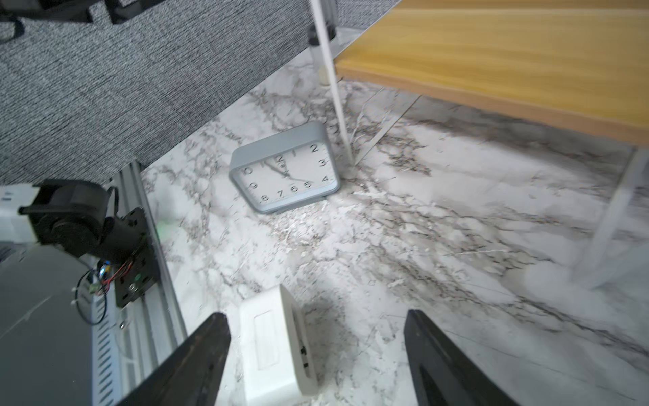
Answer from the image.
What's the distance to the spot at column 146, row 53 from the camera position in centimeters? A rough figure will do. 56cm
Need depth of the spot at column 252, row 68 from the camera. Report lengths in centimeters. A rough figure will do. 72cm
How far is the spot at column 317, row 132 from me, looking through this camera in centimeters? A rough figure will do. 31cm
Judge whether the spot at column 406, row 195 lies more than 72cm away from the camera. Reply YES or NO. NO
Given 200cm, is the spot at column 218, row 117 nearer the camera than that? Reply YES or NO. YES
